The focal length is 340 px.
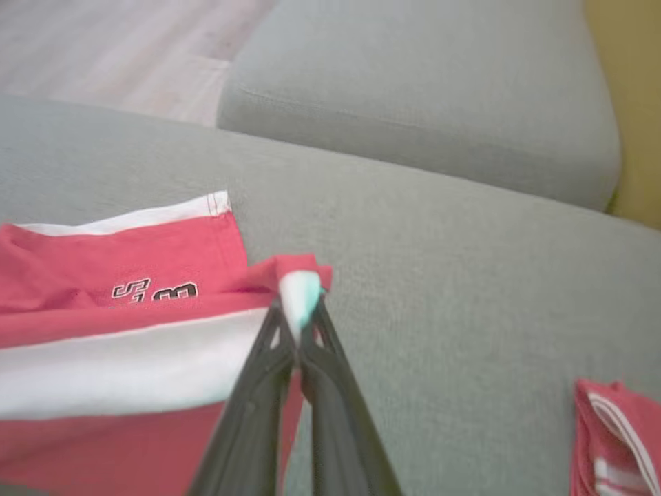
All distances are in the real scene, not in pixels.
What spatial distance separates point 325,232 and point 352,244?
0.081 ft

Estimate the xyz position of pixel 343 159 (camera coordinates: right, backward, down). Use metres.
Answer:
(0.012, -0.356, -0.089)

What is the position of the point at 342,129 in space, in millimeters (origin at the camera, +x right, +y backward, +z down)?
(14, -461, -154)

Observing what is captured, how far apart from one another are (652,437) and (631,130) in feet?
1.505

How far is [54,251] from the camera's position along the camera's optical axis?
23.2 cm

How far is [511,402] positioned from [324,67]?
44.4cm

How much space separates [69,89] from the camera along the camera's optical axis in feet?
3.237

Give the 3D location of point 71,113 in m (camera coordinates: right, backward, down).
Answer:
(-0.295, -0.364, -0.156)

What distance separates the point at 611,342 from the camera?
258 mm

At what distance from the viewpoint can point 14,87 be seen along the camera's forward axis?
96.3cm

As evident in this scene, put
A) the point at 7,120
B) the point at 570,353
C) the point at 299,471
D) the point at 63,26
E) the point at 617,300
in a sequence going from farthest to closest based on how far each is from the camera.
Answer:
the point at 63,26 → the point at 7,120 → the point at 617,300 → the point at 570,353 → the point at 299,471

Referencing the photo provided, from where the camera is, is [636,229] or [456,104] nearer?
[636,229]

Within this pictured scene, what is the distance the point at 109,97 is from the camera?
3.202ft

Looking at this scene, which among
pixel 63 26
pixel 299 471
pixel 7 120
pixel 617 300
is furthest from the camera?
pixel 63 26

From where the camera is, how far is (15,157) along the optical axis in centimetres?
30.6

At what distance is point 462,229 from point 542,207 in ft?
0.335

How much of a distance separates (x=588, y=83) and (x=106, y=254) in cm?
63.8

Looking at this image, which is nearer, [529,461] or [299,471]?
[299,471]

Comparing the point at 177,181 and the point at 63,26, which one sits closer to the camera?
the point at 177,181

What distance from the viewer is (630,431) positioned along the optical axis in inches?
7.38

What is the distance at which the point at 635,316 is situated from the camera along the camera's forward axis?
277mm

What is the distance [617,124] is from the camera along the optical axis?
500 mm

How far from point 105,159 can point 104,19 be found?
1364mm
